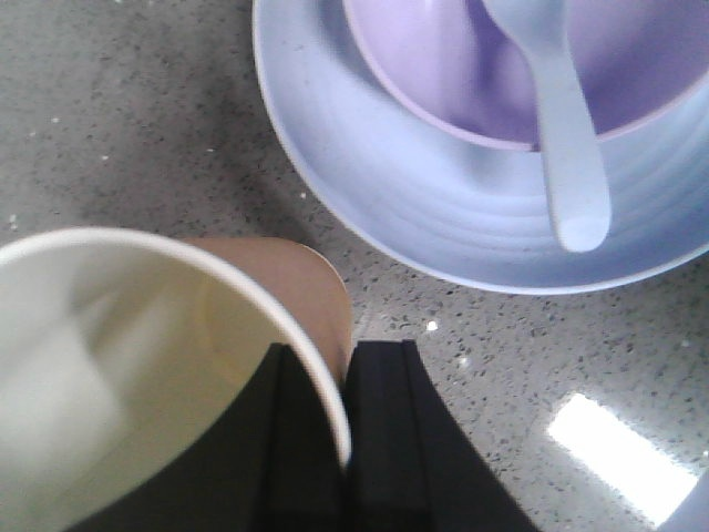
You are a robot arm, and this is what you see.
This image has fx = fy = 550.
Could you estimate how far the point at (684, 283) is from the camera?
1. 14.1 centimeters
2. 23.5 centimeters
2
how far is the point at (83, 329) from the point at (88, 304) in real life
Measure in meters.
0.009 meters
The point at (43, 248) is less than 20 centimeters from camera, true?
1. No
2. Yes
2
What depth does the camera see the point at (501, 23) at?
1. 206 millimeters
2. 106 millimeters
1
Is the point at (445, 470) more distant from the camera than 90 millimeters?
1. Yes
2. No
2
